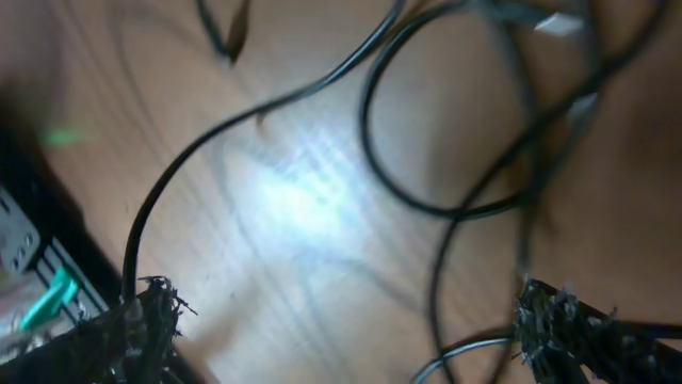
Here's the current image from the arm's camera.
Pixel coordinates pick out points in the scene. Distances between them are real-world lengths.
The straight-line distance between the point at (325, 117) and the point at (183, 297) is 18 centimeters.
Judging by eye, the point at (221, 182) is 23 centimeters from the camera.
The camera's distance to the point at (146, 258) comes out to 27 centimeters.
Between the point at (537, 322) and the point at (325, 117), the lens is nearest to the point at (537, 322).
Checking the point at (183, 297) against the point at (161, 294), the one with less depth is the point at (161, 294).
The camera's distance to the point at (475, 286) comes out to 18 centimeters.
